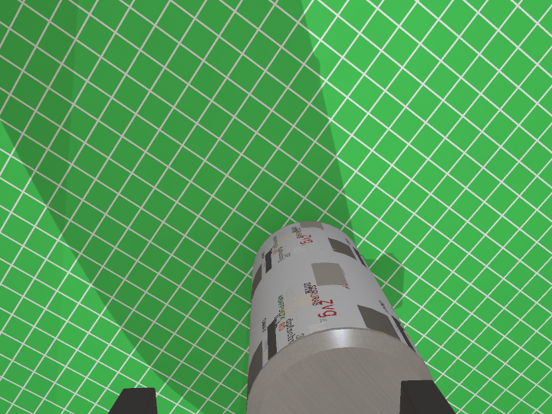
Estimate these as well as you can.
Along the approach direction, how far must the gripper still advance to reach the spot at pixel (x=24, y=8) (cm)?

~13.5 centimetres.

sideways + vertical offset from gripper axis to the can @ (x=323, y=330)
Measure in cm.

Right: 1.5 centimetres, up: 0.9 centimetres.

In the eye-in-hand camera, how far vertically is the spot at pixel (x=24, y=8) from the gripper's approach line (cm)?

Up: 12.9 centimetres.

